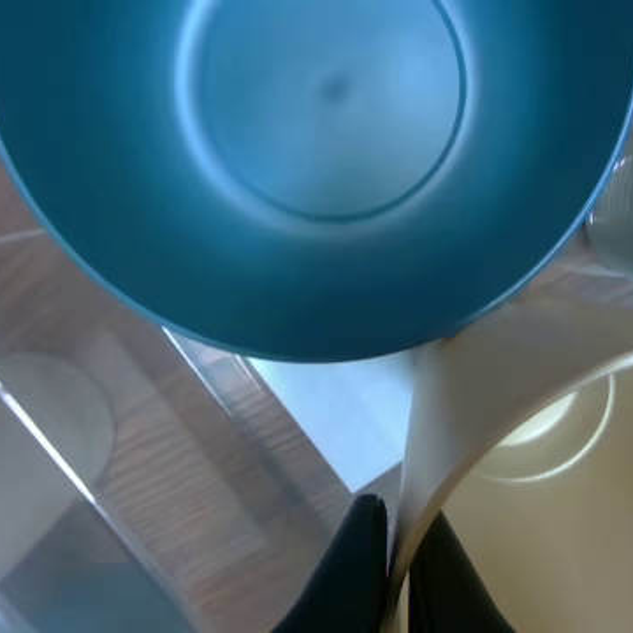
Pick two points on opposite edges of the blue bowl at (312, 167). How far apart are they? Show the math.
Real size ≈ 15.1 cm
Edges: (16, 181), (602, 181)
Size in pixels = 602 - 16 = 586 px
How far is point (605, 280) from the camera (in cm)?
24.4
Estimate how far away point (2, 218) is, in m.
0.242
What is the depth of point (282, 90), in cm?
20.3
